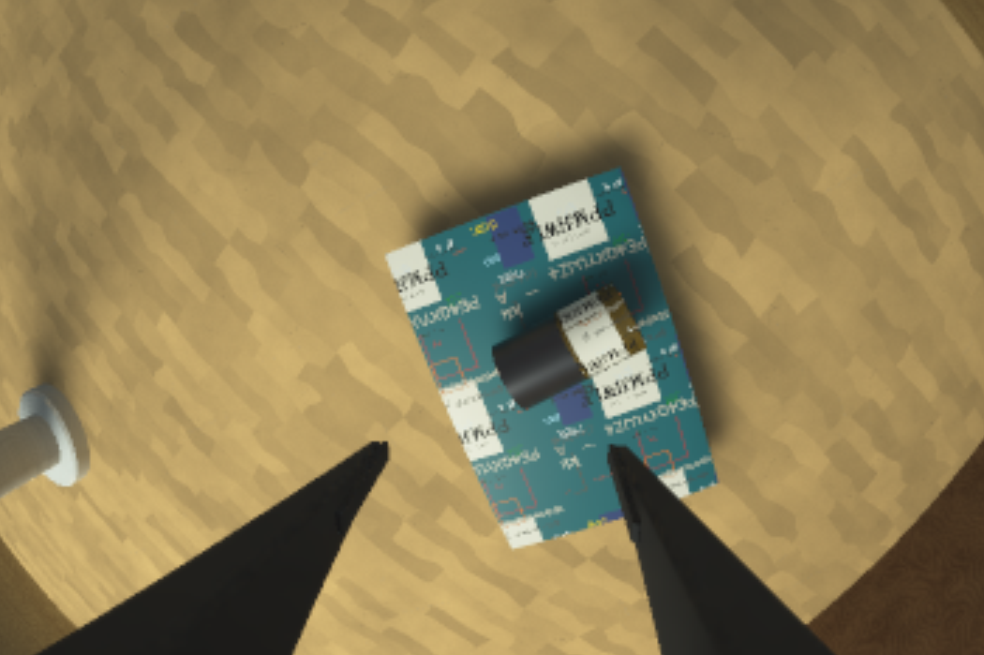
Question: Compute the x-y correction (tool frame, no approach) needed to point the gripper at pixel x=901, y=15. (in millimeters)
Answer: 244 to the right, 200 up

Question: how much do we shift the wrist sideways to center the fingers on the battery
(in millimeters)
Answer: 23 to the right

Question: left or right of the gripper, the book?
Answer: right

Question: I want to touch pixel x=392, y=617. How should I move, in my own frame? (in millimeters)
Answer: 91 to the left, 215 down, 152 forward

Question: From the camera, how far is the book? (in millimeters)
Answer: 250

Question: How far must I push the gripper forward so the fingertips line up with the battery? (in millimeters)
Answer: 82

